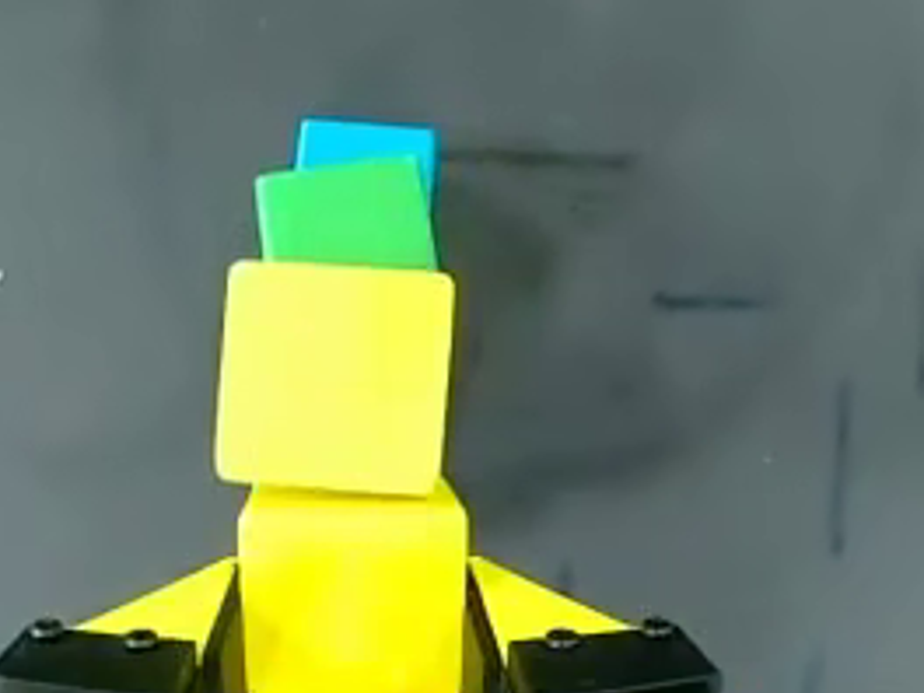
### Is the yellow cube at x=337, y=351 less wide than 6 cm?
Yes.

### Down or up in the picture: which way must the blue cube at x=330, y=141 go to end up at the yellow cube at x=337, y=351?
down

### The blue cube at x=330, y=141 stays put; to reach it, must the yellow cube at x=337, y=351 move farther from the camera or closer to it?
farther

